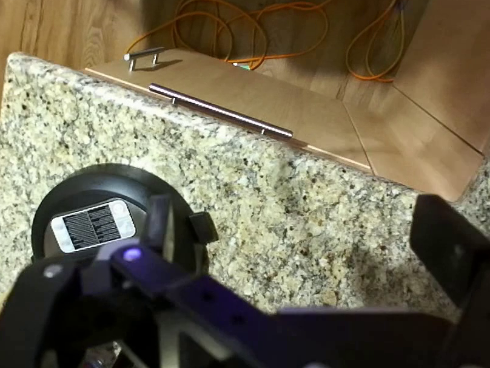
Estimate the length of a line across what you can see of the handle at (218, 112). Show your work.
Real size ~ 20.1 cm
Opposite edges: (148, 88), (291, 138)
Size in the image = sqrt((291 - 148)**2 + (138 - 88)**2) = 151 px
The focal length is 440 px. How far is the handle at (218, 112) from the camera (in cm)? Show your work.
Distance = focal length * real size / size in the image = 440 * 20.1 / 151 = 58.6 cm
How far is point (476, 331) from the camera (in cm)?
8.0
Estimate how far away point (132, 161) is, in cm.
54.4
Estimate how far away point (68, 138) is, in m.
0.552
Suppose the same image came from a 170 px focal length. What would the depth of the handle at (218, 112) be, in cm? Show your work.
Distance = focal length * real size / size in the image = 170 * 20.1 / 151 = 22.6 cm
